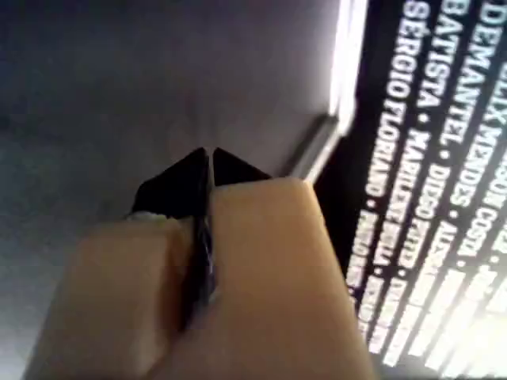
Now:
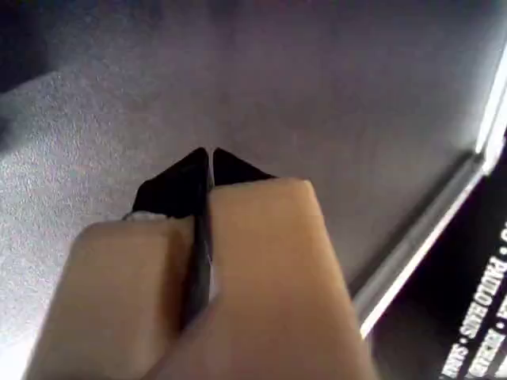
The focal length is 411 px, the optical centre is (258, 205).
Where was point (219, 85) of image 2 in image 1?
out of view
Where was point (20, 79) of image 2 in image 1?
out of view
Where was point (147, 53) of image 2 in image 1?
out of view
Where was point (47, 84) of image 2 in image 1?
out of view
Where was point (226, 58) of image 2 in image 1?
out of view
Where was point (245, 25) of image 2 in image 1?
out of view
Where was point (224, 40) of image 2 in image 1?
out of view
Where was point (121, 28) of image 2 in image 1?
out of view
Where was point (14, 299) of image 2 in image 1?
out of view
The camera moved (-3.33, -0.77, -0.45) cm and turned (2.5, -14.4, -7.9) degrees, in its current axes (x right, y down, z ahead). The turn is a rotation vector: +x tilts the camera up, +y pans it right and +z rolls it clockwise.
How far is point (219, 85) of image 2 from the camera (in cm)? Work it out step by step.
Same point in image 1: out of view, so can't triangulate
Depth by eye ≈ 25.5 cm
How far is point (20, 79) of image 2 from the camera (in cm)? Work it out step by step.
Same point in image 1: out of view, so can't triangulate
Depth by eye ≈ 19.2 cm
